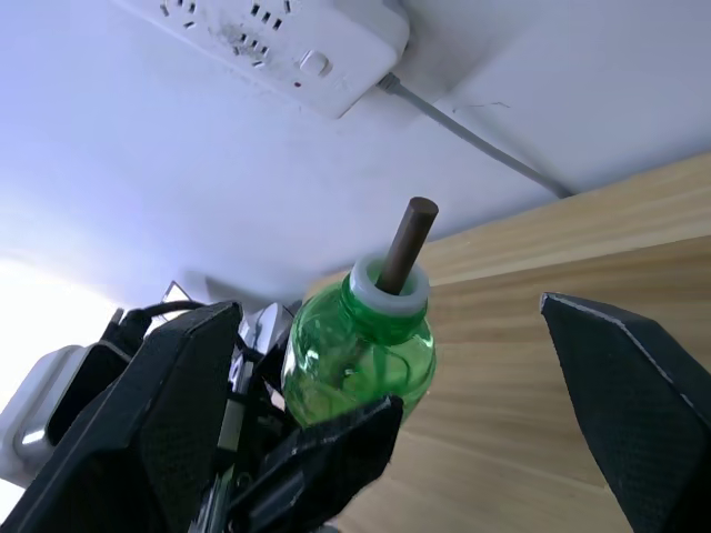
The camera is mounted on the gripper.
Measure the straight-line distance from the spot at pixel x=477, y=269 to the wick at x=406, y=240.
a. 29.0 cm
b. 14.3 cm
a. 29.0 cm
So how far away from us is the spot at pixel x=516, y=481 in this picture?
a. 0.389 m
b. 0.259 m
b. 0.259 m
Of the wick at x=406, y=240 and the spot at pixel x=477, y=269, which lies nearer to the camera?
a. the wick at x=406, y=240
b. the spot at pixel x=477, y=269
a. the wick at x=406, y=240
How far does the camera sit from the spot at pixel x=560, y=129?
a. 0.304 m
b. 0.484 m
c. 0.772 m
a. 0.304 m
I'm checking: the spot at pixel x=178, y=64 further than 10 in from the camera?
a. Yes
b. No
a. Yes
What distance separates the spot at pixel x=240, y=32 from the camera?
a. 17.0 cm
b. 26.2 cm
b. 26.2 cm
